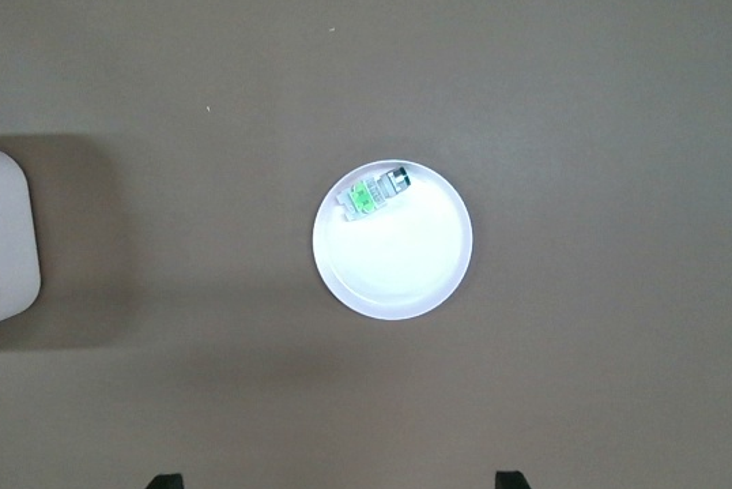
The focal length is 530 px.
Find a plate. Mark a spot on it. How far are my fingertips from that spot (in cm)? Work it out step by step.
Where the fingertips would meet: at (339, 482), depth ≈ 16.4 cm
Plate: at (393, 262), depth ≈ 63.0 cm
Forward = object depth - fingertip depth = 63.0 - 16.4 = 46.6 cm
Right of the fingertips ≈ 3.4 cm
Down from the fingertips ≈ -9.4 cm
Total distance = √(forward² + right² + down²) = √(46.6² + 3.4² + (-9.4)²) = 47.7 cm
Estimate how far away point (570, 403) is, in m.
0.658
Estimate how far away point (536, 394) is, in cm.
65.7
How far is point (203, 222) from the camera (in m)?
0.628
